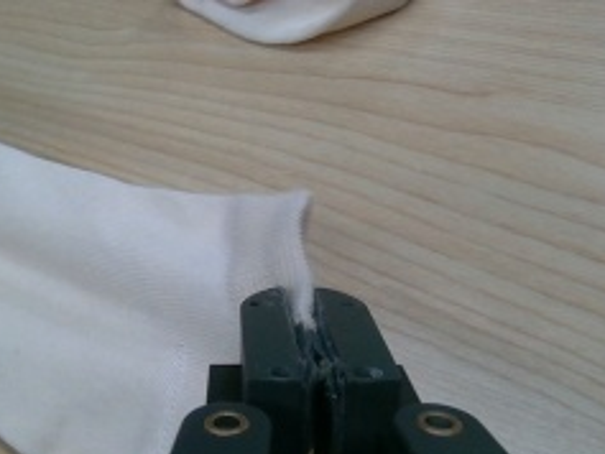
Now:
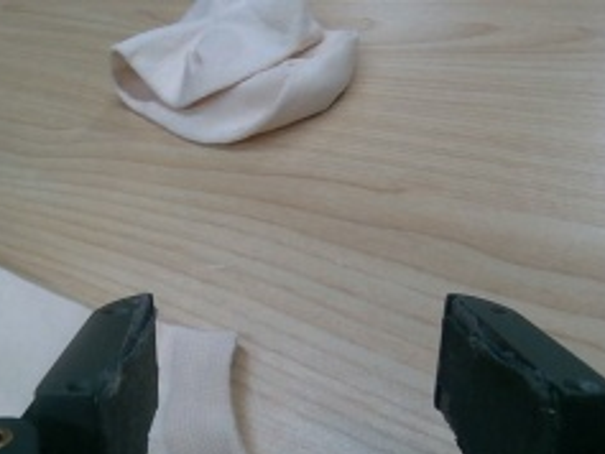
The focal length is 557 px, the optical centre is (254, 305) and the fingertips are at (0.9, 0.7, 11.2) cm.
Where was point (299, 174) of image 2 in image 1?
[373, 77]
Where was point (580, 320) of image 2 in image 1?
out of view
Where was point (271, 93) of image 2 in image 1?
out of view
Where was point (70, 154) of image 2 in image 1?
[121, 55]
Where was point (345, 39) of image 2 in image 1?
out of view
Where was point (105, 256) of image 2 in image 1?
[164, 160]
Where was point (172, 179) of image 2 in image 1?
[232, 82]
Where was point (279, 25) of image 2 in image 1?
out of view
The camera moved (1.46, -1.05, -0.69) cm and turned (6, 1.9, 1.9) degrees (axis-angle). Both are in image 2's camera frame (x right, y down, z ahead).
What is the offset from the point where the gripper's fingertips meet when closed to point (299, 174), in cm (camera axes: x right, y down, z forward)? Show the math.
In image 1: (373, 77)
Lens distortion: small
Corrected for the turn = (373, 77) rotated by (-6, -1.9, -1.9) degrees = (344, 140)
Parallax in x = 344 − 299 = 45 px
Pixels from centre = 344 − 254 = 90 px
Depth = (focal length × move right − pixels from centre × move ahead) / parallax = (557 × 1.46 − 90 × (-0.69)) / 45 = (813.22 − (-62.1)) / 45 = 875.32 / 45 = 19.5 cm
Right of the camera = (x − centre x) × depth / focal length = (299 − 254) × 19.5 / 557 = 1.6 cm
Down from the camera = (y − centre y) × depth / focal length = (174 − 305) × 19.5 / 557 = -4.6 cm
Offset = (right, down, depth) − fingertips = (1.6, -4.6, 19.5) − (0.9, 0.7, 11.2) = (0.7, -5.3, 8.3) cm
Would closing now pinch that exact spot? no
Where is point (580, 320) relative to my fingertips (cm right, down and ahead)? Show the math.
In image 1: out of view, so can't triangulate
Depth by eye ≈ 13.9 cm
Right of the camera = (x − centre x) × depth / focal length = (580 − 254) × 13.9 / 557 = 8.1 cm
Down from the camera = (y − centre y) × depth / focal length = (320 − 305) × 13.9 / 557 = 0.4 cm
Offset = (right, down, depth) − fingertips = (8.1, 0.4, 13.9) − (0.9, 0.7, 11.2) = (7.2, -0.3, 2.7) cm
Would closing now pinch that exact spot? no
